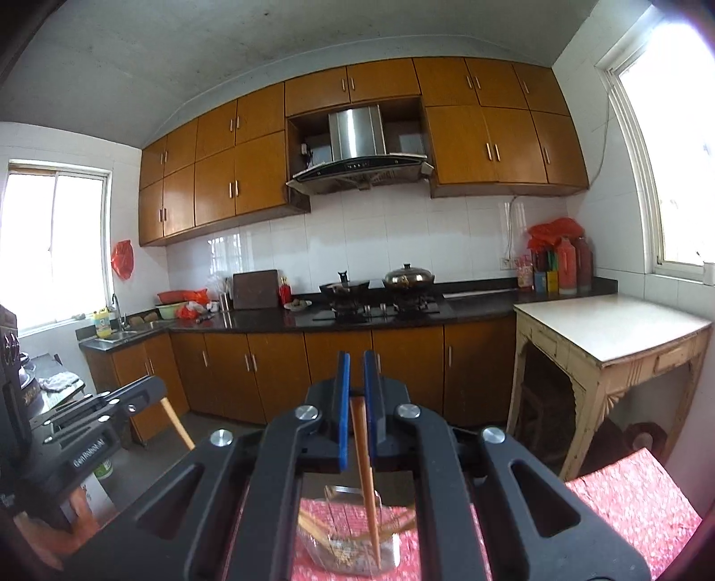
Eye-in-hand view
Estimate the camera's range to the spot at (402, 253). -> 1.887 m
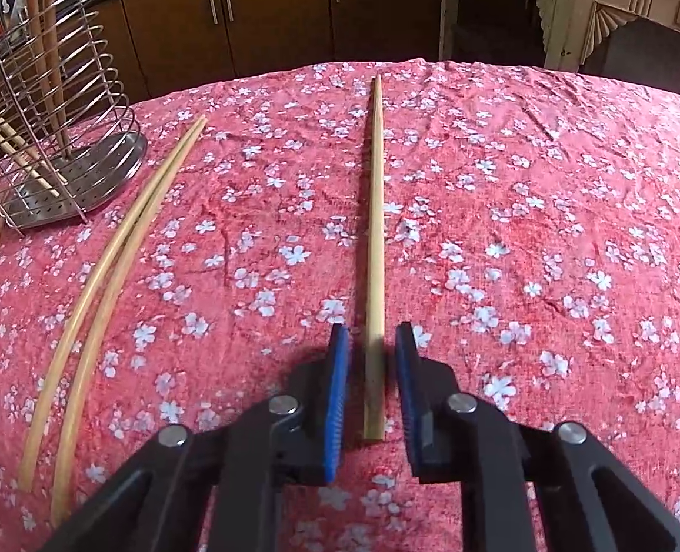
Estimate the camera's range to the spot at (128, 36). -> 0.946 m
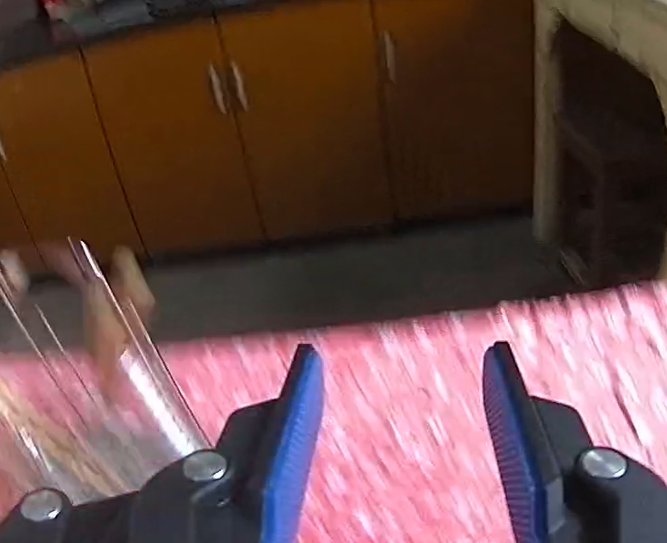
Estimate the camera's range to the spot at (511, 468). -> 0.088 m
